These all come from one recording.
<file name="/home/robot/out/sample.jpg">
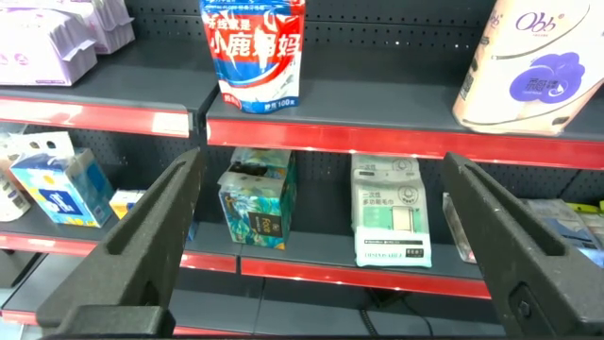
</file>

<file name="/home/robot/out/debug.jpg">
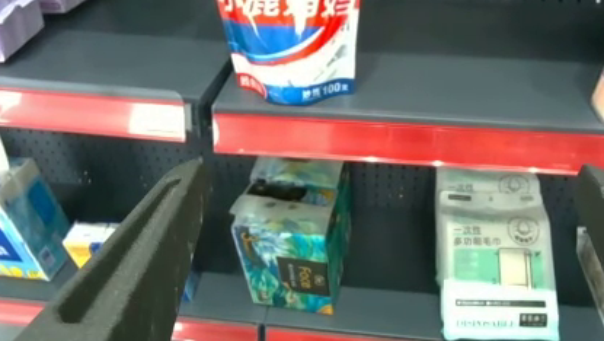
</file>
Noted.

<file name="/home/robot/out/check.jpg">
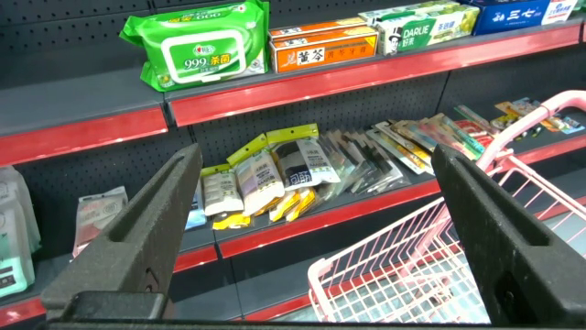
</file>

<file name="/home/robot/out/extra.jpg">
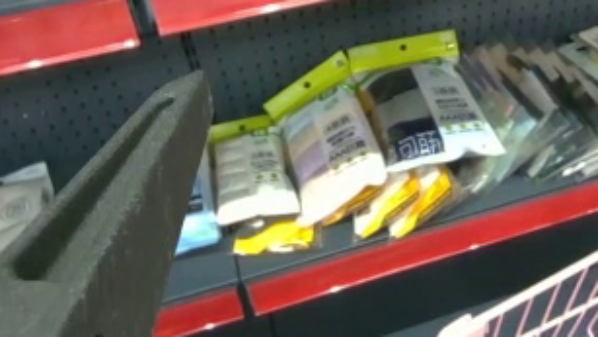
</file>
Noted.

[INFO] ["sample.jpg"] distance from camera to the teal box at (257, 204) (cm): 63.0
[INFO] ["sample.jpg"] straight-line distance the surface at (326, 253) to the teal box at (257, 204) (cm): 21.2
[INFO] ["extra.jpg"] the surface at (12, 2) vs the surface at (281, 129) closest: surface at (12, 2)
